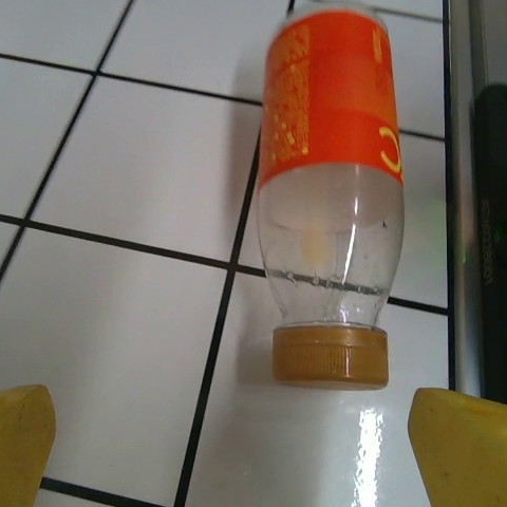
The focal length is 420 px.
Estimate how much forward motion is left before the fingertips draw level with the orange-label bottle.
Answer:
4.2 inches.
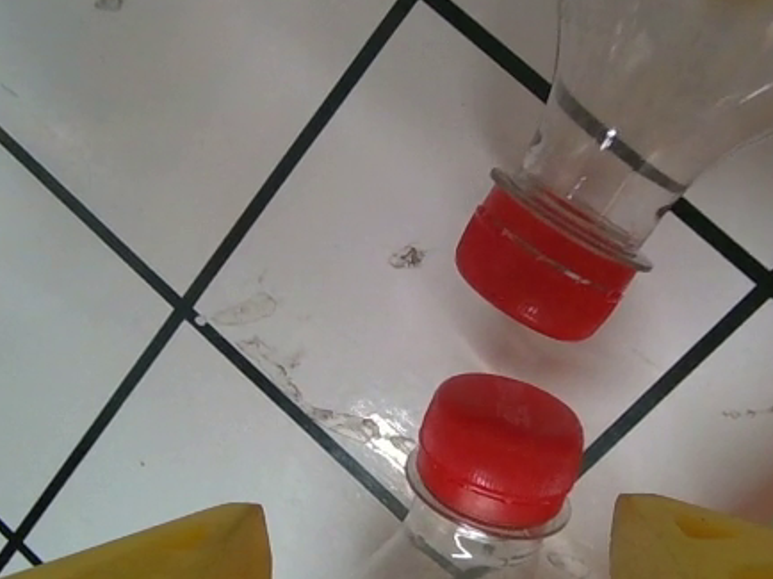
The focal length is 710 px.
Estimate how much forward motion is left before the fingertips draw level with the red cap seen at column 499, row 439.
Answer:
1.2 inches.
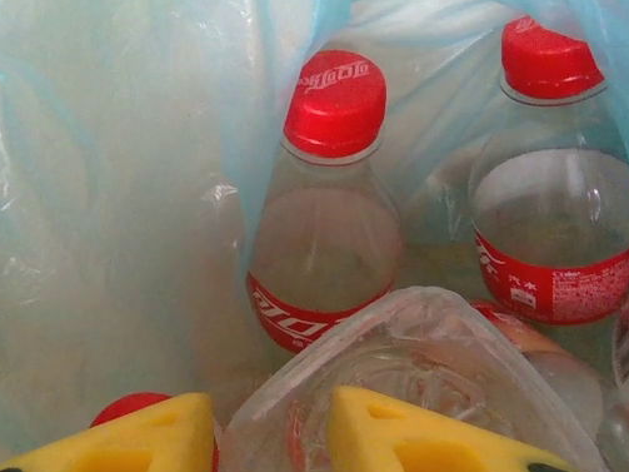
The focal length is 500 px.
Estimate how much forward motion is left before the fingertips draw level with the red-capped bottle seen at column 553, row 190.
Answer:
3.9 inches.
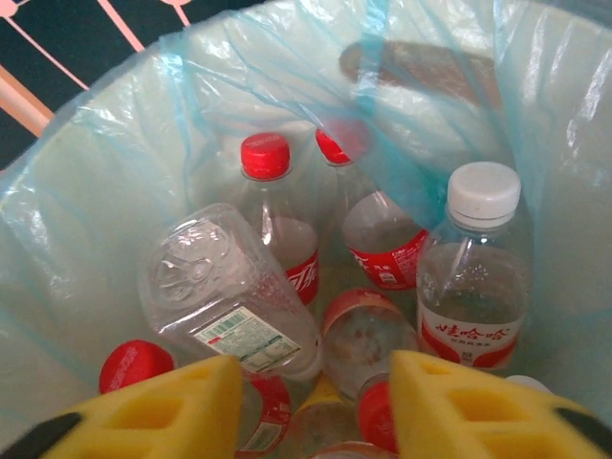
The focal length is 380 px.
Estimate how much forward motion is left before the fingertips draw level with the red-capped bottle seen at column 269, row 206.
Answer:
6.2 inches.
